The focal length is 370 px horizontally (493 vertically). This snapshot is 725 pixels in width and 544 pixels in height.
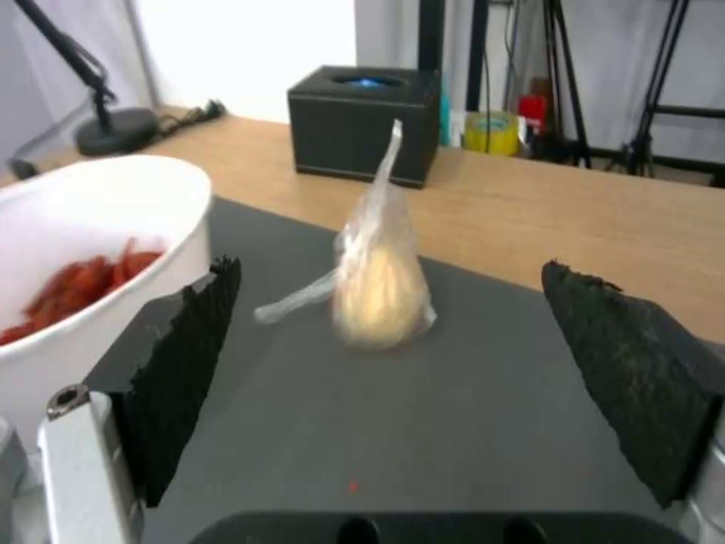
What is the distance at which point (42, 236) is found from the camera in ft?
1.176

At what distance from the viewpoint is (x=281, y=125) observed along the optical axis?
0.729m

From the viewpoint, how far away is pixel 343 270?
0.314 metres

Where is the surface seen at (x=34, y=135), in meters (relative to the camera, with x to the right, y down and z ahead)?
(-0.899, -0.286, 1.001)

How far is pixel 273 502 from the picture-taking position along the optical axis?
0.237 meters

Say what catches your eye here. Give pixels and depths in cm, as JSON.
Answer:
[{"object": "knotted bag", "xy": [377, 280], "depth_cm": 29.9}]

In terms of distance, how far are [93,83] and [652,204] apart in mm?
911

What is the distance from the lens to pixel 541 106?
2.168 meters

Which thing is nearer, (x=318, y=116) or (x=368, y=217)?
(x=368, y=217)

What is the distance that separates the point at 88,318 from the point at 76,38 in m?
0.903

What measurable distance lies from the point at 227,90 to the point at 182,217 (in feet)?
1.654

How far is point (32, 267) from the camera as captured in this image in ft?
1.164

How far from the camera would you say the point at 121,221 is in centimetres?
38.4

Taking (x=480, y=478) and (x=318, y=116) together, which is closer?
(x=480, y=478)

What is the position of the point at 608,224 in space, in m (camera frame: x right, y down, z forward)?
(0.290, -0.045, 0.435)

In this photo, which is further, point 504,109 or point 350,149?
point 504,109

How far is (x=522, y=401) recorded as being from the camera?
0.908 feet

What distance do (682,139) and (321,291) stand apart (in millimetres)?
2813
